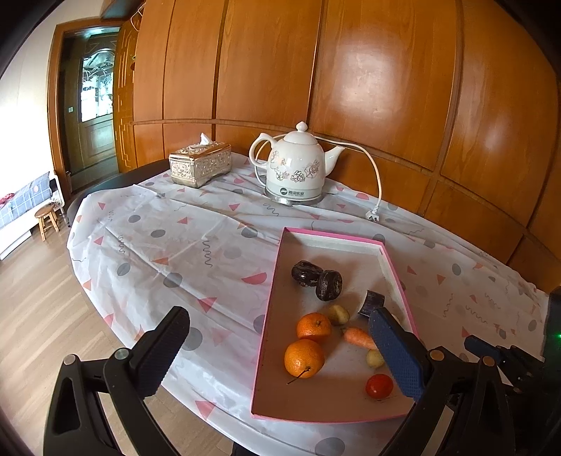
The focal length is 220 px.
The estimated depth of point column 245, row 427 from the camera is 16 centimeters.
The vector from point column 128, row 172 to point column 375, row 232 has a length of 85 centimeters.
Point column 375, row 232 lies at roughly 42 centimeters from the camera.
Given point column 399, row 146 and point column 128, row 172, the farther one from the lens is point column 128, row 172.
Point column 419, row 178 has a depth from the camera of 47 centimeters.
